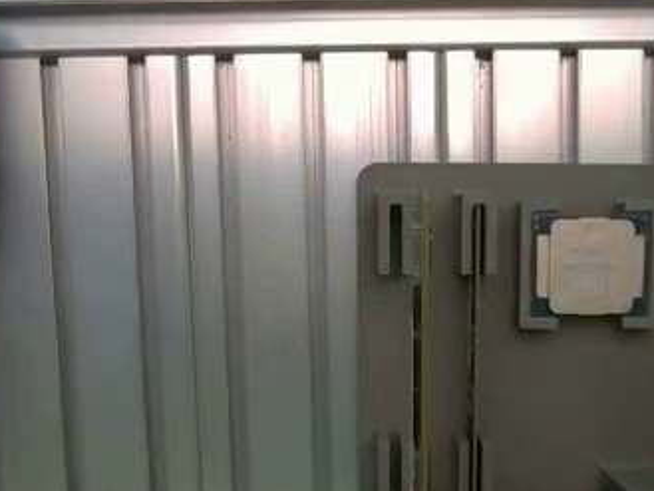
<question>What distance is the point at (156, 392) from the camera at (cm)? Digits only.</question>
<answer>37.5</answer>
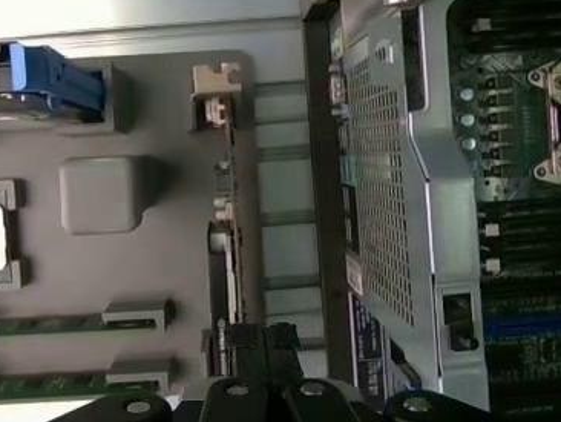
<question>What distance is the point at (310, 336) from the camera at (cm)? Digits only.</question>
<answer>38.3</answer>
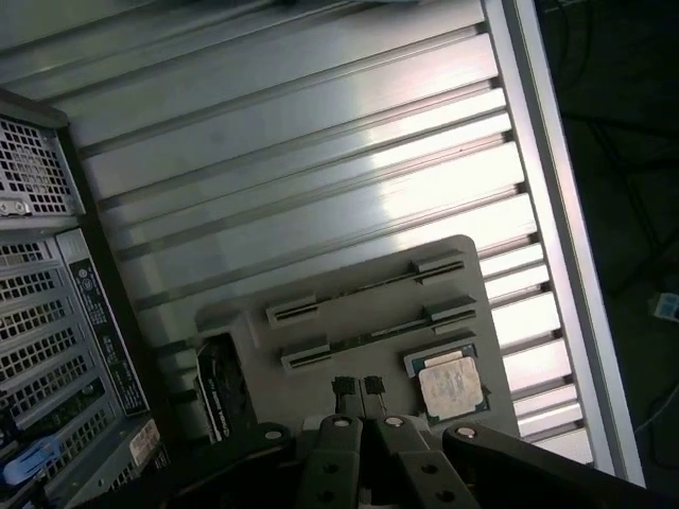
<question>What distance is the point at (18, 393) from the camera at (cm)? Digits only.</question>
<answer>22.5</answer>
